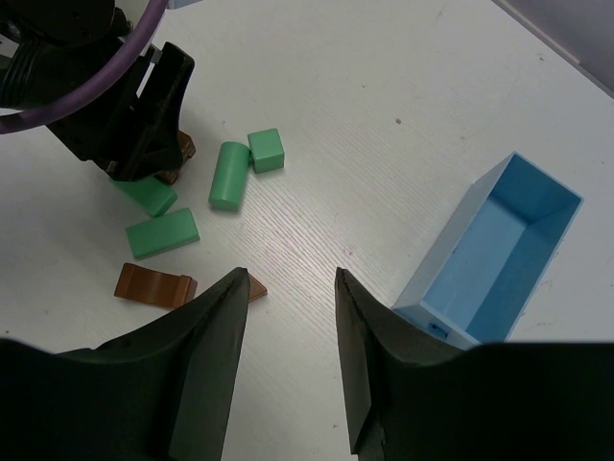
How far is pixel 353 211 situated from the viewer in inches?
14.94

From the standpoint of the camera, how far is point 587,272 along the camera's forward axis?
385mm

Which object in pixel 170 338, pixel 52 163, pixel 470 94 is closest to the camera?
pixel 170 338

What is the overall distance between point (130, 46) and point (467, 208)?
0.984 ft

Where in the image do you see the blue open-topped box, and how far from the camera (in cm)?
(499, 250), 38.2 cm

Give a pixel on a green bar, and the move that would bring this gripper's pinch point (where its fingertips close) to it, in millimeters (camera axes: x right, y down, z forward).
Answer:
[161, 233], offset (-127, -19, 194)

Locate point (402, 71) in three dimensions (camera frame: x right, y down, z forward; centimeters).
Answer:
(10.9, -18.8, 42.6)

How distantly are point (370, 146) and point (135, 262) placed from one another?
262 mm

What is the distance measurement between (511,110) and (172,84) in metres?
0.372

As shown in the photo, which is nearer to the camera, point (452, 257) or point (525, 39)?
point (452, 257)

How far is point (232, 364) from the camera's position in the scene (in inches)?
4.75

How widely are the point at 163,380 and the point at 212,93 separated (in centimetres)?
38.7

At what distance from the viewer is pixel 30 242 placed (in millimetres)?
345

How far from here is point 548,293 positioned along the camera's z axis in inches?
14.80

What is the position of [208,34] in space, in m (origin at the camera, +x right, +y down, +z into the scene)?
(-0.110, -0.226, 0.416)

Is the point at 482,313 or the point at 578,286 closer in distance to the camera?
the point at 482,313

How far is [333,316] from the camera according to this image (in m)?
0.352

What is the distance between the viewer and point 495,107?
0.426m

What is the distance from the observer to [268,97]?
1.323 feet
